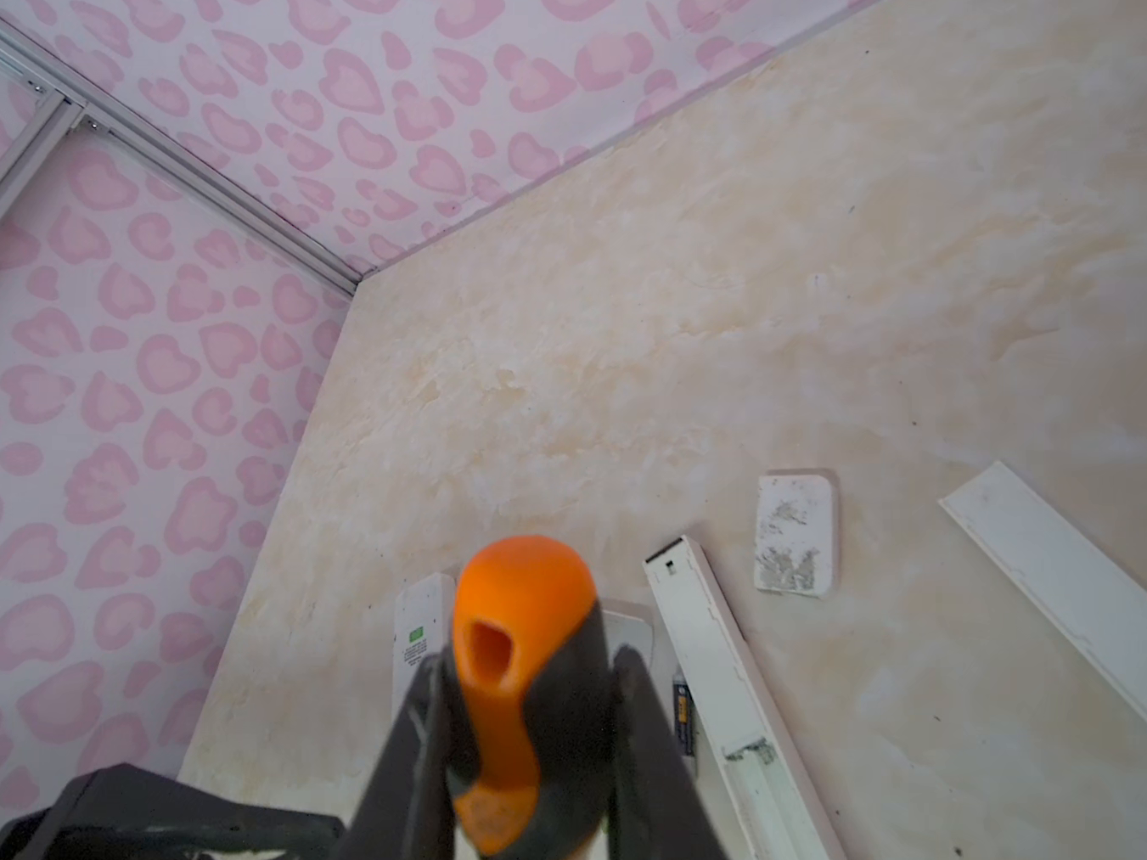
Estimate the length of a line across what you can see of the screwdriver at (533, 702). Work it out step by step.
Physical span ≈ 2.2 cm
Opposite edges: (450, 704), (613, 702)
Span in pixels = √((613 − 450)² + (704 − 702)²) = 163 px
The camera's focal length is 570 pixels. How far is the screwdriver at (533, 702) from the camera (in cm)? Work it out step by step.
Distance from the camera = focal length × physical span ÷ span in pixels = 570 × 2.2 ÷ 163 = 7.7 cm
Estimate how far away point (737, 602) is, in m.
0.294
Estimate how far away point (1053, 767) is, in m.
0.200
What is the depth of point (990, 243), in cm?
28.9
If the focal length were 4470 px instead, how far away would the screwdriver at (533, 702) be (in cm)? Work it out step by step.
Distance from the camera = focal length × physical span ÷ span in pixels = 4470 × 2.2 ÷ 163 = 60.3 cm
